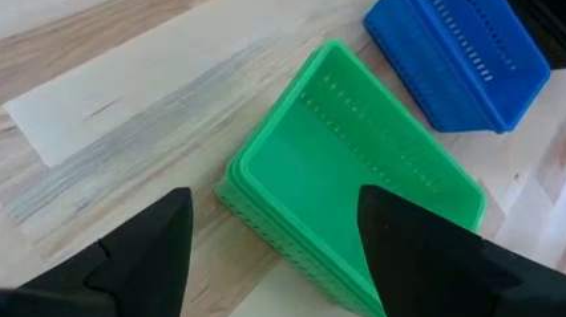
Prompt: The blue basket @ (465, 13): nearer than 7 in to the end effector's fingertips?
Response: no

